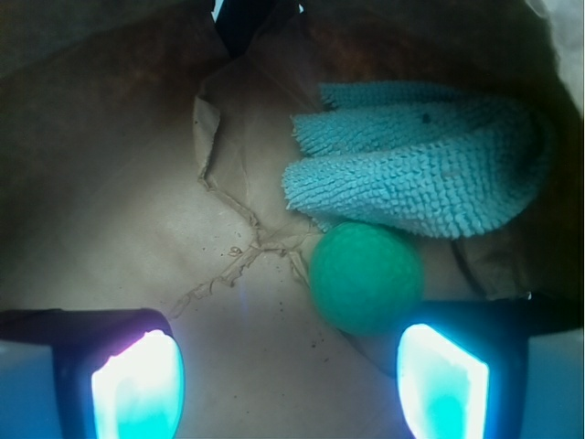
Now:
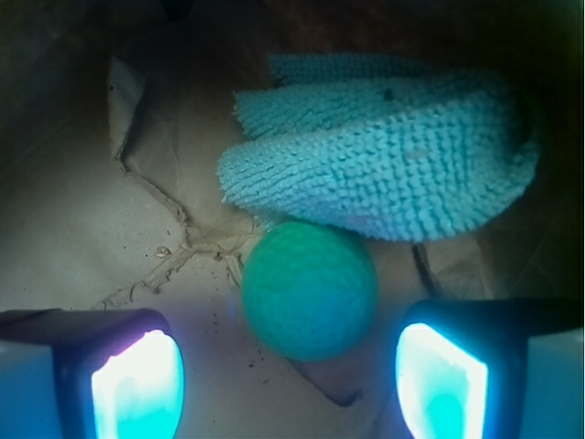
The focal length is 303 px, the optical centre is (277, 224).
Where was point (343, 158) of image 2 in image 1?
[394, 176]
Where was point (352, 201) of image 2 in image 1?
[402, 208]
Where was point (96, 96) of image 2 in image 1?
[173, 124]
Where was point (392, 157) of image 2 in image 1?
[433, 176]
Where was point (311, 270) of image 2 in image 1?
[368, 262]
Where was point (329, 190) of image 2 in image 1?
[383, 200]
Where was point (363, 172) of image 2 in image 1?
[410, 187]
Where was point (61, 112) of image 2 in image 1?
[145, 138]
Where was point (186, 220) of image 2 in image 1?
[256, 224]
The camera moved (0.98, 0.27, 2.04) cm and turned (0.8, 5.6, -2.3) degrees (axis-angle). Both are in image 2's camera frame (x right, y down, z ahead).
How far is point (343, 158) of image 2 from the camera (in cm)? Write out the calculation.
In image 1: (394, 176)
Lens distortion: small
Corrected for the turn = (394, 176) rotated by (-0.8, -5.6, 2.3) degrees = (363, 186)
Shift in y = 186 - 158 = 28 px
Pixels from centre = 186 - 224 = -38 px
Depth = (focal length × move down - pixels from centre × move ahead) / shift = (303 × 0.27 - (-38) × 2.04) / 28 = (81.81 - (-77.52)) / 28 = 159.33 / 28 = 5.7 cm
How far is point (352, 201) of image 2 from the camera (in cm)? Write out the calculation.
In image 1: (402, 208)
Lens distortion: small
Corrected for the turn = (402, 208) rotated by (-0.8, -5.6, 2.3) degrees = (369, 217)
Shift in x = 369 - 352 = 17 px
Pixels from centre = 369 - 277 = 92 px
Depth = (focal length × move right - pixels from centre × move ahead) / shift = (303 × 0.98 - 92 × 2.04) / 17 = (296.94 - 187.68) / 17 = 109.26 / 17 = 6.4 cm
